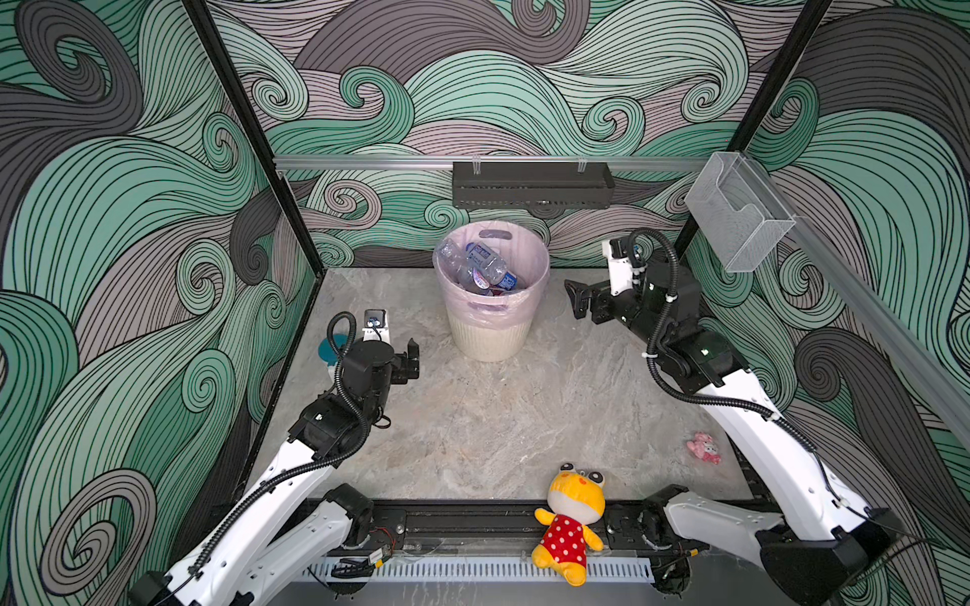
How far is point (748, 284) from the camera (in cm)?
91.6
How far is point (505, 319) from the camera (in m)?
0.792
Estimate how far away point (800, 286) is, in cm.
77.2
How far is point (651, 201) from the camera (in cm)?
108.6
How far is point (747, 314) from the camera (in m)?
0.924
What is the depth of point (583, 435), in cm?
88.5
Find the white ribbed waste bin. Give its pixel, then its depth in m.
(476, 341), 0.926 m
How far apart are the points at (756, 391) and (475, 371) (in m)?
0.647
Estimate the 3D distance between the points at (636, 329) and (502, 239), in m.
0.485
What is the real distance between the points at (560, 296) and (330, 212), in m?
0.754
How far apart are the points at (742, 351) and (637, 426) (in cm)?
34.2
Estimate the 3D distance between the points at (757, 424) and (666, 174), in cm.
78.9
